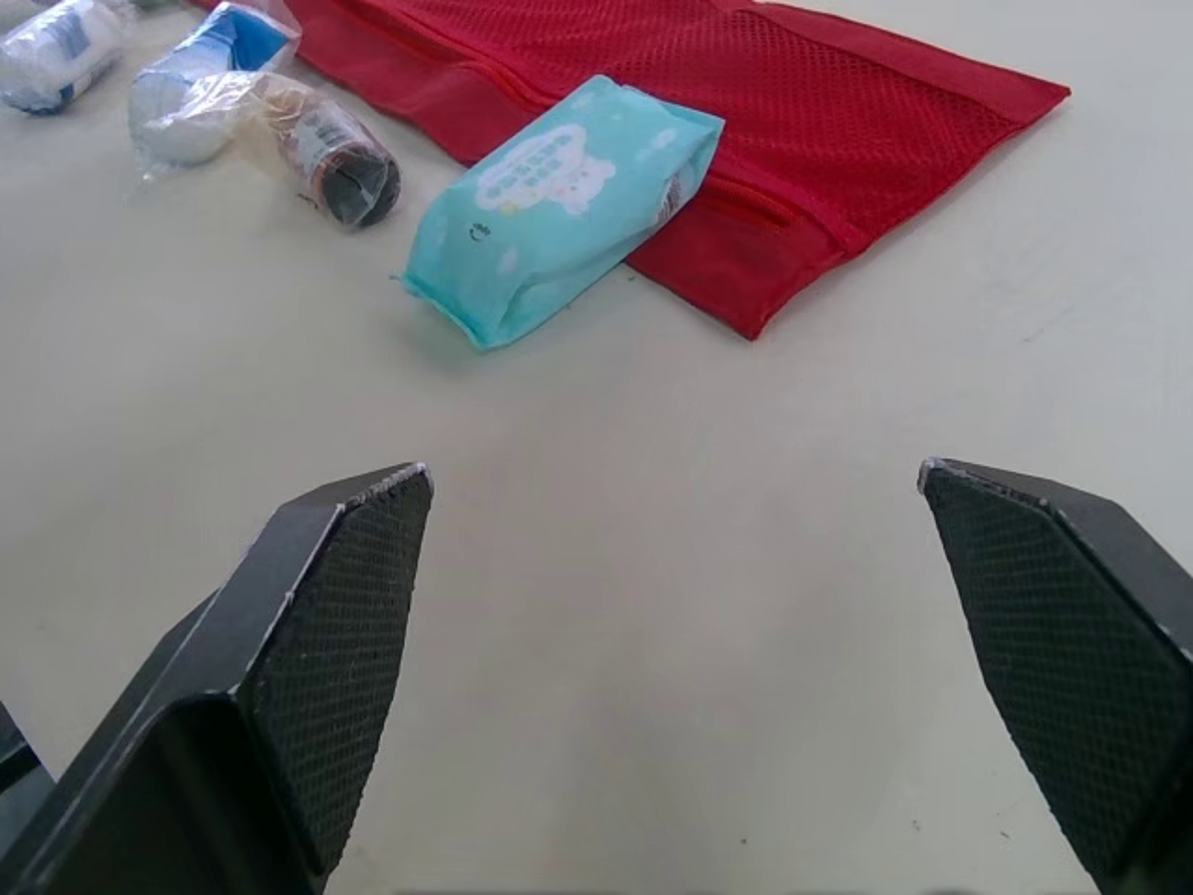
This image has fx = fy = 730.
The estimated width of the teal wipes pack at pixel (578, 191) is 0.051 m.
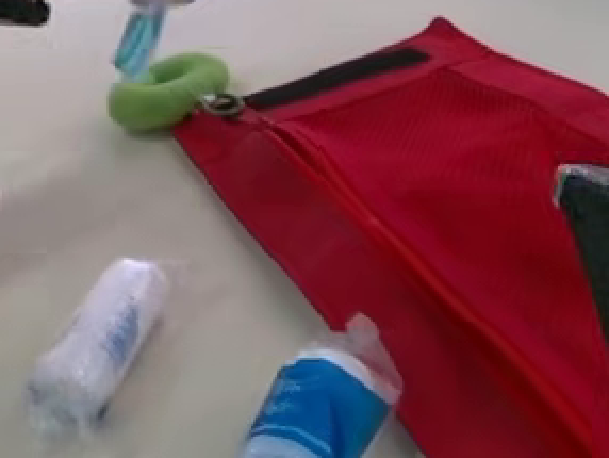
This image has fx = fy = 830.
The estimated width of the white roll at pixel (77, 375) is 0.027 m.
